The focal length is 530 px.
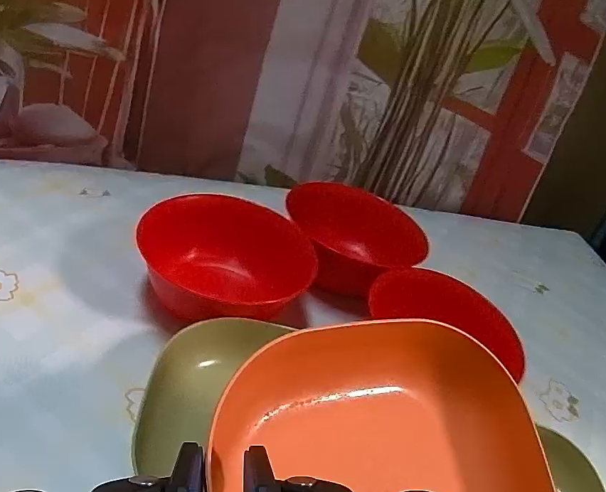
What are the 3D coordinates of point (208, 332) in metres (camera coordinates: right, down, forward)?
(-0.049, 0.044, 0.271)

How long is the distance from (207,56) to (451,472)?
0.411 metres

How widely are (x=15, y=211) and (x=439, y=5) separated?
0.418 m

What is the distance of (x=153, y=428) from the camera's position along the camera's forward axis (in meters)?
0.230

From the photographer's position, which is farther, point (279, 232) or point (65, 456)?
point (279, 232)

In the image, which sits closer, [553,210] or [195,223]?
[195,223]

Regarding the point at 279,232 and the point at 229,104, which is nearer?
the point at 279,232

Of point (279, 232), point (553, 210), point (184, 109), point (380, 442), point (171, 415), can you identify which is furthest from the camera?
point (553, 210)

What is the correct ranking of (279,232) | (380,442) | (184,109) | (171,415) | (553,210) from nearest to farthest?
(380,442) → (171,415) → (279,232) → (184,109) → (553,210)

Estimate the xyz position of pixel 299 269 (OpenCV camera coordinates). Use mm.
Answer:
(-2, 14, 322)

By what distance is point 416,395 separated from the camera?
0.198 metres

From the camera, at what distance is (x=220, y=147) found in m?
0.527

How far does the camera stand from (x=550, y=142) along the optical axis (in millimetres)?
584

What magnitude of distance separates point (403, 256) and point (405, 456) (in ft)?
0.720

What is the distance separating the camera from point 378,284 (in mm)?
316

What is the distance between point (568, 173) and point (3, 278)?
633mm

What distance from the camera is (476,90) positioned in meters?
0.531

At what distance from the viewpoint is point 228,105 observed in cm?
50.1

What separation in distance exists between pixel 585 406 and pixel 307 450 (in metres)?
0.294

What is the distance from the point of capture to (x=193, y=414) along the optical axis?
248 mm

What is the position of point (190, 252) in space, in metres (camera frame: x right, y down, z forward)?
(-0.073, 0.004, 0.344)

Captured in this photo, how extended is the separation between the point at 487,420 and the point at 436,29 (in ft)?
1.348

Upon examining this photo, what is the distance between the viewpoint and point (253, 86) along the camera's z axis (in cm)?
49.5
